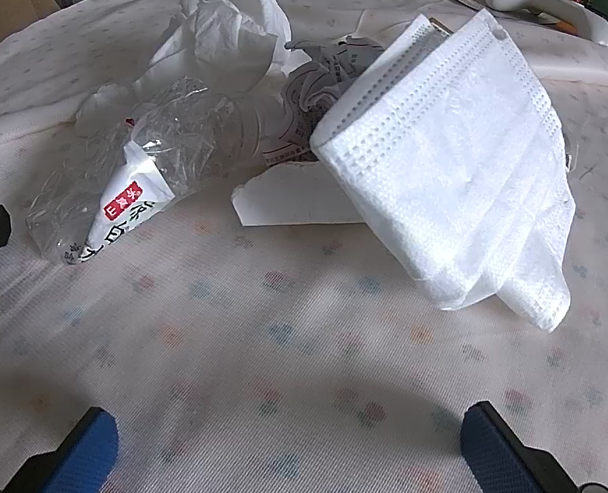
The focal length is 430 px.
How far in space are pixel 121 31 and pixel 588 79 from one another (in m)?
0.41

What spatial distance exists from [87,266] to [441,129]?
0.13 metres

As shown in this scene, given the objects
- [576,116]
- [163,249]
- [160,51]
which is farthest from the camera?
[576,116]

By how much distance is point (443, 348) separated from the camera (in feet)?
0.42

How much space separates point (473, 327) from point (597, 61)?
12.17 inches

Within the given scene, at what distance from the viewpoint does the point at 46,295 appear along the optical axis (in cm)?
14.0

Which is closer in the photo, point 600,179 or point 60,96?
point 600,179

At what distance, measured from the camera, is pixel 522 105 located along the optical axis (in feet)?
0.42

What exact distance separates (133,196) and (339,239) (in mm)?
75

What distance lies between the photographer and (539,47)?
0.910 feet

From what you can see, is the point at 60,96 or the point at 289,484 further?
the point at 60,96

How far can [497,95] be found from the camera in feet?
0.40

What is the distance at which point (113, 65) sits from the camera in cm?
27.2

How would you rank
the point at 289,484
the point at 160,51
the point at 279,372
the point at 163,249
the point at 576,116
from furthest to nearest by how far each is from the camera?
the point at 576,116 → the point at 160,51 → the point at 163,249 → the point at 279,372 → the point at 289,484

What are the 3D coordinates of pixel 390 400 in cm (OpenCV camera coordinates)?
(2.6, 4.5, 11.7)

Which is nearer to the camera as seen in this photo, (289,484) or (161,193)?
(289,484)

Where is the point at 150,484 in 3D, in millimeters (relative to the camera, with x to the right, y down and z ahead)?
(-42, 65, 99)

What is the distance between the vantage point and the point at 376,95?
10.0 cm

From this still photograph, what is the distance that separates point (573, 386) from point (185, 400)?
127 millimetres

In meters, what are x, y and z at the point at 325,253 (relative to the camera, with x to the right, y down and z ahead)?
(0.008, 0.003, 0.154)

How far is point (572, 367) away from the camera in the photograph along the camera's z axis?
0.12 meters

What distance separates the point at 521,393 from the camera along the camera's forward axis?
118mm

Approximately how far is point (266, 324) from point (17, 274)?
4.22 inches
